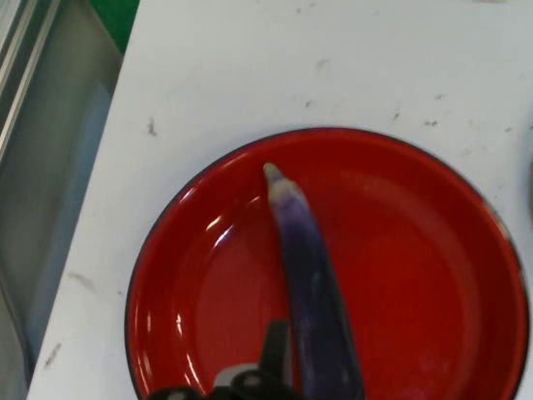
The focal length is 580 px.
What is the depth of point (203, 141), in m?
0.447
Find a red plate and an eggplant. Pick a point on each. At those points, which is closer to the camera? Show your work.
Red plate: pixel (427, 265), depth: about 38.5 cm
Eggplant: pixel (330, 368), depth: about 33.5 cm
Depths: 33.5 < 38.5
Closer to the camera: eggplant
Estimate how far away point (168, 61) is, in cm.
48.2
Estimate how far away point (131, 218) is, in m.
0.428
